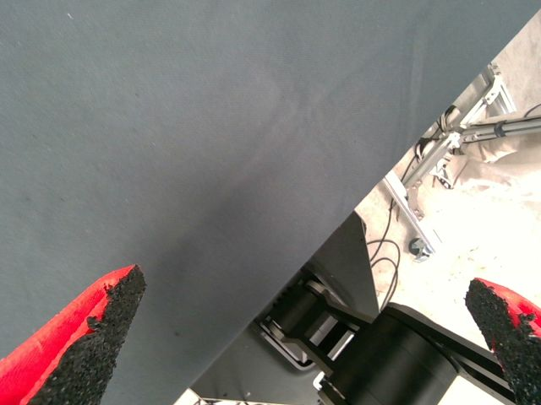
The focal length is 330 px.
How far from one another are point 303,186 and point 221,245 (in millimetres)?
60

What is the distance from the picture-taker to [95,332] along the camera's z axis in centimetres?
7.1

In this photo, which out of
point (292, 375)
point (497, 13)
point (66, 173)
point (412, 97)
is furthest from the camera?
point (292, 375)

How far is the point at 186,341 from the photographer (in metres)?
0.177

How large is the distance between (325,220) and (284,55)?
0.100 metres

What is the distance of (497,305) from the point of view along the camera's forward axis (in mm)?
84

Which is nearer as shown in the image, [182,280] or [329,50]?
[182,280]

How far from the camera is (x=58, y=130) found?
0.148 meters

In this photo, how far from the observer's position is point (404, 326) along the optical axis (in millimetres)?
431

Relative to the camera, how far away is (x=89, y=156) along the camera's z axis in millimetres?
153

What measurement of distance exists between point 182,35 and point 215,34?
0.056 ft

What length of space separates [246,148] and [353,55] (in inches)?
3.64

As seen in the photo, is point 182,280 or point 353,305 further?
point 353,305

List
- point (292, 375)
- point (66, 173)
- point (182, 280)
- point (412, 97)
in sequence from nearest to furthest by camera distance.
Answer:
point (66, 173)
point (182, 280)
point (412, 97)
point (292, 375)

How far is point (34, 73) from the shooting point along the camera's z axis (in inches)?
5.63

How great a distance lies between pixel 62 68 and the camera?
14.7cm

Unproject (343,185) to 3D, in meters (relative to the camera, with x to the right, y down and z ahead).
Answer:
(0.043, -0.013, 0.208)

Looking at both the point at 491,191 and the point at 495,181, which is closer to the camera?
the point at 495,181

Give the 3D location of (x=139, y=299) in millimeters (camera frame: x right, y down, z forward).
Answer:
(-39, 27, 94)

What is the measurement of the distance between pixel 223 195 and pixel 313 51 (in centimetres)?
10.1

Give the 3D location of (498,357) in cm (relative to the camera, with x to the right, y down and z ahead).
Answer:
(5.8, 4.0, 8.5)

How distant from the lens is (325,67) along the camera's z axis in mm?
197
